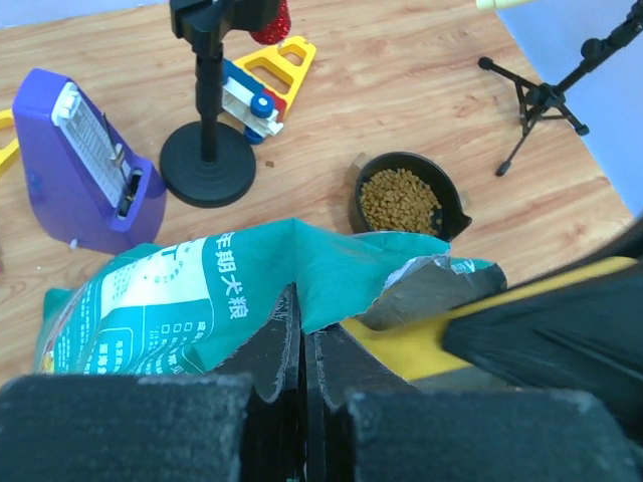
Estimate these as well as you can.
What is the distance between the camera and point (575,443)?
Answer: roughly 0.03 m
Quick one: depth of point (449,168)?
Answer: roughly 0.59 m
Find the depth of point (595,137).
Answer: roughly 0.69 m
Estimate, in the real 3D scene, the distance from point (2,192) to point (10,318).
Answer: roughly 0.14 m
